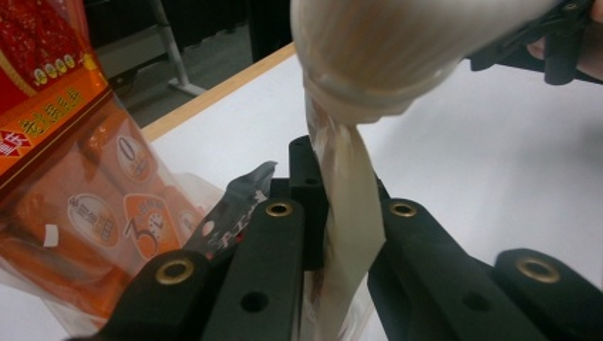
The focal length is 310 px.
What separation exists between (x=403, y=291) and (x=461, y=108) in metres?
0.452

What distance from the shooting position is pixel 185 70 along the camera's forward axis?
6.793 ft

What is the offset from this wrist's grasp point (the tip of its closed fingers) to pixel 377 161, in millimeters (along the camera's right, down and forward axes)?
(83, -14, 267)

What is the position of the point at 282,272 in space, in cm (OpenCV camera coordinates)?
(-0.4, 1.9, 5.8)

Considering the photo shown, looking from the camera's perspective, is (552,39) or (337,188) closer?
(337,188)

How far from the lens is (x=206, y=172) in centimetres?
38.5

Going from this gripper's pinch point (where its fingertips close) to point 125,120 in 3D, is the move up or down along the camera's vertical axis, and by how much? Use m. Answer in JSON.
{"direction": "up", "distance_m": 0.041}

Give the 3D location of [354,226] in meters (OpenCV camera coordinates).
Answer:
(0.012, 0.013, 0.072)

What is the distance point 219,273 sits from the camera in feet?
0.218

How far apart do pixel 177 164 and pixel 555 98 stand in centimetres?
55.0

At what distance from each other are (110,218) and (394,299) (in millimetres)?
176

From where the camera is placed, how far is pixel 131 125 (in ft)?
0.782

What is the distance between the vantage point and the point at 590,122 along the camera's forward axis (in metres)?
0.407

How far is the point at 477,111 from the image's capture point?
1.451ft

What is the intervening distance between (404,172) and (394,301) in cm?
31.0

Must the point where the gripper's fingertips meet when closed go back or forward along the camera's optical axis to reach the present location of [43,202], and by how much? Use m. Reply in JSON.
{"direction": "forward", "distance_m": 0.034}

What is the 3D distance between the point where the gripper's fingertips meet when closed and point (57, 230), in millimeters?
133

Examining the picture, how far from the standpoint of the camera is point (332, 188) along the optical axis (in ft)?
0.251

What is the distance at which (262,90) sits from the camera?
52.6 cm

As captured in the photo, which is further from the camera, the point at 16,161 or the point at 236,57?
the point at 236,57

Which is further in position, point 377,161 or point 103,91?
point 377,161

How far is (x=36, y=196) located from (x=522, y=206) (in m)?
0.393

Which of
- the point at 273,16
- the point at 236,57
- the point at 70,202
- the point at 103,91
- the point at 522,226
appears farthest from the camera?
the point at 236,57

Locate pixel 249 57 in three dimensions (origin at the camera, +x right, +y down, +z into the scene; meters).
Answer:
(-0.362, -0.790, 2.146)

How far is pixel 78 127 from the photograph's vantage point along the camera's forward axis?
189mm

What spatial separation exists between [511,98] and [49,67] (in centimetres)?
54.5

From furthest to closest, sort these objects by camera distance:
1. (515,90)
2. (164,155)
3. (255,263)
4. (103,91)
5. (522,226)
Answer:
(515,90) > (164,155) > (522,226) > (103,91) > (255,263)
